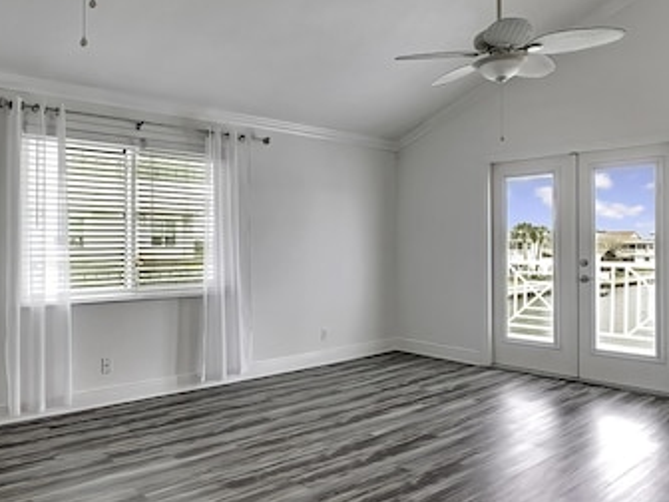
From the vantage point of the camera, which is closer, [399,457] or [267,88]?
[399,457]

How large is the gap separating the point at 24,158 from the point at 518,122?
4626 millimetres

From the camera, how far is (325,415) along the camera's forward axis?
14.5 feet

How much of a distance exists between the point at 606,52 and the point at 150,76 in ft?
13.1

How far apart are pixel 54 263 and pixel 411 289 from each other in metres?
4.20

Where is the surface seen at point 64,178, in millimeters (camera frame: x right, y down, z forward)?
(-2027, -546, 4051)

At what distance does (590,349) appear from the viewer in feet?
19.0

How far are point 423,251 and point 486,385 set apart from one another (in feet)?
6.01

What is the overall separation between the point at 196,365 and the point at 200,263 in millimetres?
912

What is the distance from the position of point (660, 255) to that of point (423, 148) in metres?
2.54

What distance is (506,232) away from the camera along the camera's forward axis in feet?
20.6

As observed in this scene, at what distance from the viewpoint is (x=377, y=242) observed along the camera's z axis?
22.5 ft

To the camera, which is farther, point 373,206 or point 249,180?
point 373,206

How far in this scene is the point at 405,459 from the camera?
3.60 meters

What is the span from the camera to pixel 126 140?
14.9 feet

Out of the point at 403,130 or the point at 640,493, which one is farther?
the point at 403,130

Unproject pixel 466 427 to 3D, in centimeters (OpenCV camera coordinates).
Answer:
(89, 123, 428)

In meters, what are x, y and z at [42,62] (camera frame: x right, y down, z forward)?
(-2.10, -1.36, 3.84)

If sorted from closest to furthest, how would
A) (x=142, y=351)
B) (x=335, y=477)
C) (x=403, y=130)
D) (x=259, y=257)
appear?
1. (x=335, y=477)
2. (x=142, y=351)
3. (x=259, y=257)
4. (x=403, y=130)

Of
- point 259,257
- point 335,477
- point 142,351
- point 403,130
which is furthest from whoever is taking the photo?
point 403,130

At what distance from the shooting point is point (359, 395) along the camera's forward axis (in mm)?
5028

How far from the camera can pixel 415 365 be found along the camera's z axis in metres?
6.28

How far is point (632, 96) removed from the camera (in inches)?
214
